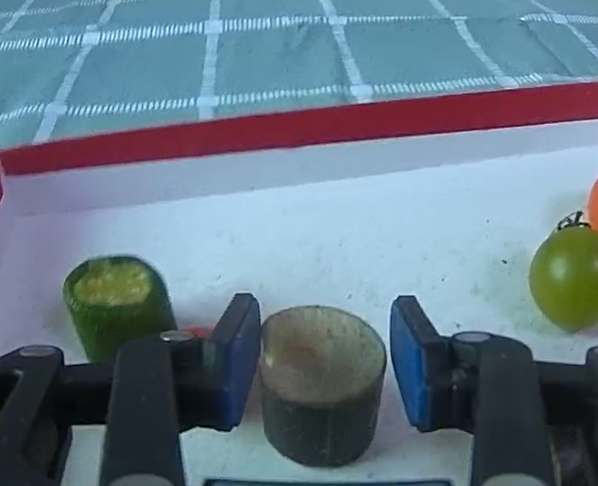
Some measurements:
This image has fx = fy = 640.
Q1. Check which of point x=2, y=125 and point x=2, y=174 is farther from the camera. Format: JSON
A1. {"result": "point x=2, y=125"}

Q2. Is point x=535, y=90 further away from the camera than point x=528, y=364? Format: JSON
A2. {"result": true}

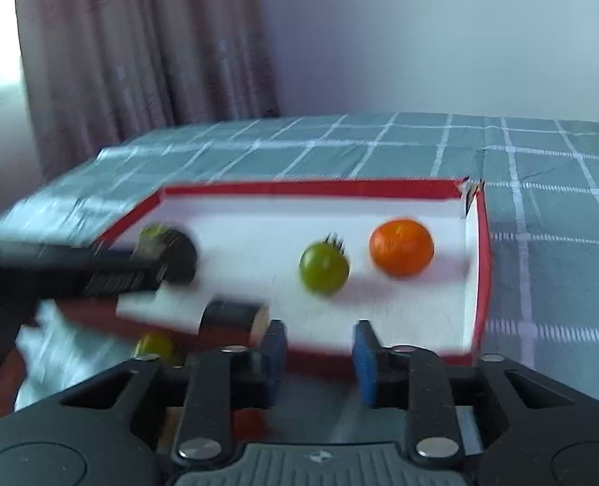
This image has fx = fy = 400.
Q3. Check which of point x=211, y=288 and point x=398, y=12 is farther from the camera. Format: JSON
A3. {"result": "point x=398, y=12"}

Q4. Is point x=178, y=58 further away from the camera than point x=41, y=14? Format: JSON
A4. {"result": true}

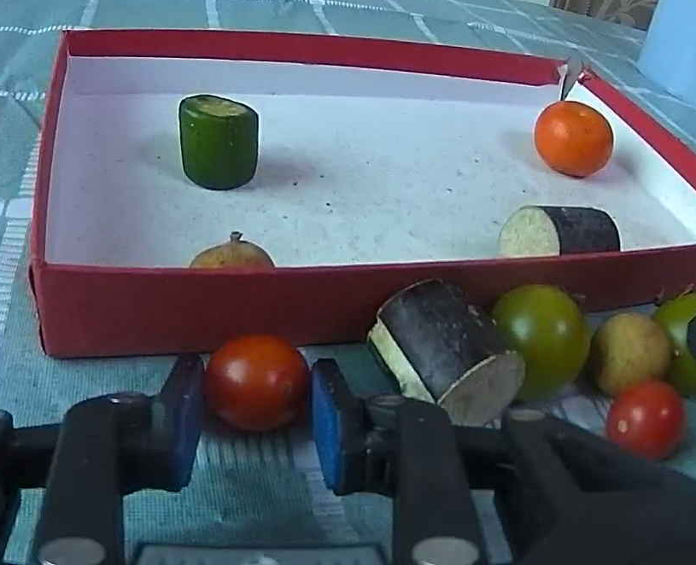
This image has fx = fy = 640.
Q5. Check which of point x=162, y=468 and point x=76, y=142 is farther from the camera. Format: JSON
A5. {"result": "point x=76, y=142"}

Q6. Is point x=59, y=77 further away from the camera than point x=183, y=400? Format: JSON
A6. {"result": true}

